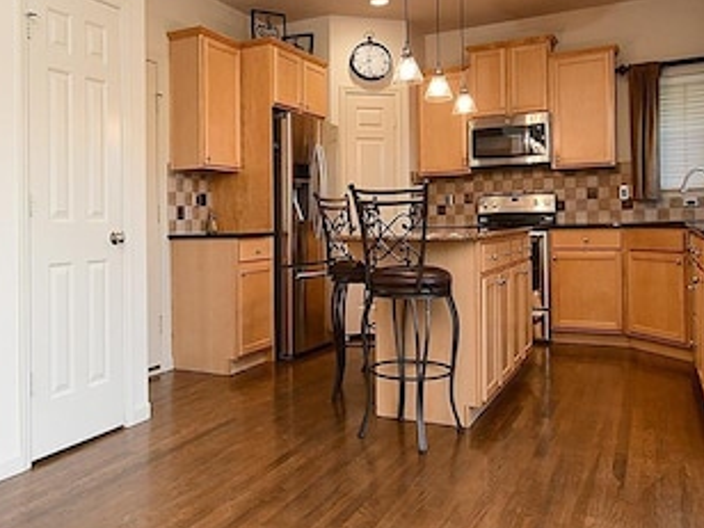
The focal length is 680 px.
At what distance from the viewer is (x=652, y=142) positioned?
5.59 metres

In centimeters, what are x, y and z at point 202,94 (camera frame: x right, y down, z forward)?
(-105, -118, 459)

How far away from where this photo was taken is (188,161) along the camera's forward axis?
15.4 ft

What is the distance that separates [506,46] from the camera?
5.82m

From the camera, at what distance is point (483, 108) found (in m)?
5.95

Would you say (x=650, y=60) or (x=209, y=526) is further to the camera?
(x=650, y=60)

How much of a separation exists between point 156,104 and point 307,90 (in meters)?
1.31

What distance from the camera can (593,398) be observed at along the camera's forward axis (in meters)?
4.06

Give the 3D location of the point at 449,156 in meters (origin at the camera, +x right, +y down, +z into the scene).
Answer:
(0.84, -0.98, 6.07)

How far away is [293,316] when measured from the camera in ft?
16.9

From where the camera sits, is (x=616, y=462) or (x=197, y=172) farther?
(x=197, y=172)

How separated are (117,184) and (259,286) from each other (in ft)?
5.48

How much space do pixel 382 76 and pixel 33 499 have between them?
4.45 meters

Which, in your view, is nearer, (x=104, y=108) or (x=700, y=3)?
(x=104, y=108)

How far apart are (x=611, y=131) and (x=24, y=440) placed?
4.76 metres

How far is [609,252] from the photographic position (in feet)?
18.2

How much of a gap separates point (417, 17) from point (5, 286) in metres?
4.33

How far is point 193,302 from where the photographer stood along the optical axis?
4.76 metres

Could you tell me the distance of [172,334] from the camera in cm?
483

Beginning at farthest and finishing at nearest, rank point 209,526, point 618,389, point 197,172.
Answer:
1. point 197,172
2. point 618,389
3. point 209,526

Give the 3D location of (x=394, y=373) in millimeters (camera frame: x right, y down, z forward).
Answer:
(203, 543, 3635)

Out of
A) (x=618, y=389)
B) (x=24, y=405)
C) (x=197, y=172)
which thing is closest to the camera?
(x=24, y=405)

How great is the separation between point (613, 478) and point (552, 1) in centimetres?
412
